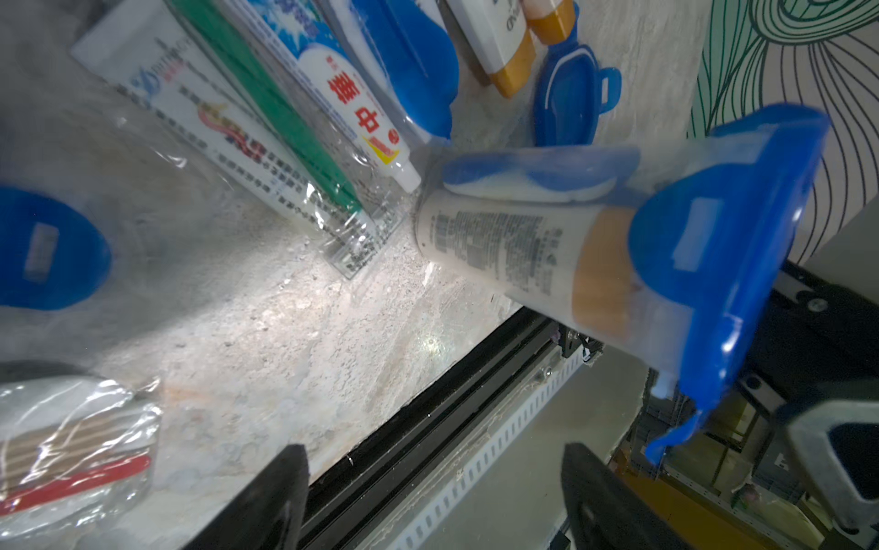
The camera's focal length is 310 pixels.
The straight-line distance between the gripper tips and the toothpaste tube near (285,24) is 15.1 centimetres.
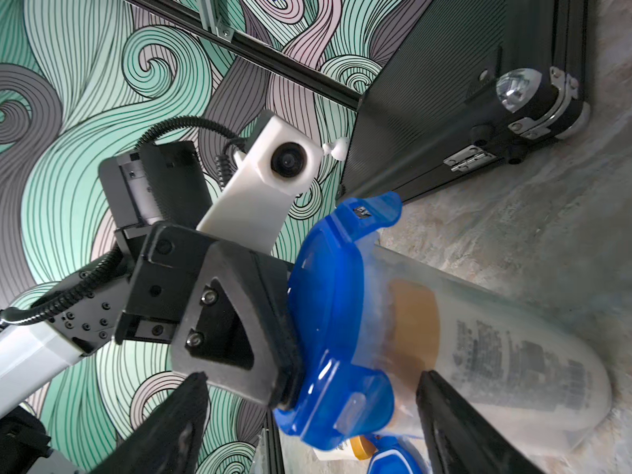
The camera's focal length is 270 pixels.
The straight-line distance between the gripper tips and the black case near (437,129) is 20.8 centimetres.
